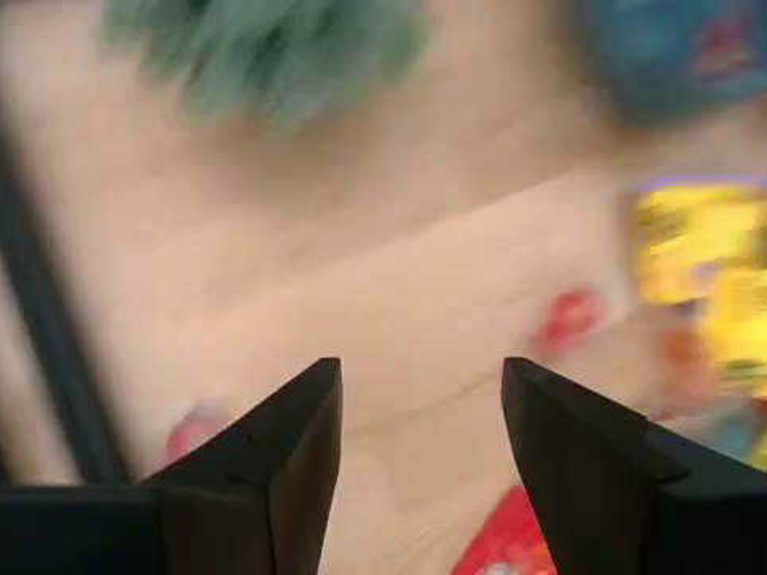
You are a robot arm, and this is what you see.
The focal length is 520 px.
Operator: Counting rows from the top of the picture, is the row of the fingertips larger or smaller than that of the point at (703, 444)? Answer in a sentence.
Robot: The row number is smaller for the fingertips.
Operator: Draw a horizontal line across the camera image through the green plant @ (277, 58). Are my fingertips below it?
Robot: Yes.
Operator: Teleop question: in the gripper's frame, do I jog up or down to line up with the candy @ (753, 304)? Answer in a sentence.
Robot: It's down in the gripper's frame.
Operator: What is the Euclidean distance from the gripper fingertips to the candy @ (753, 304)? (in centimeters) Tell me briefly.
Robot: approx 27.6 cm
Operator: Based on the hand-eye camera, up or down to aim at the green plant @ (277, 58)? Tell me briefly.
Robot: Up, as the camera sees it.
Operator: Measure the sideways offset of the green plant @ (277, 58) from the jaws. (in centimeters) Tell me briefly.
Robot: Maybe 5.9 cm to the left.
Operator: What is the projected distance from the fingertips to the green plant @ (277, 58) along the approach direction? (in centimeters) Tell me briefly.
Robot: Around 18.6 cm to go.
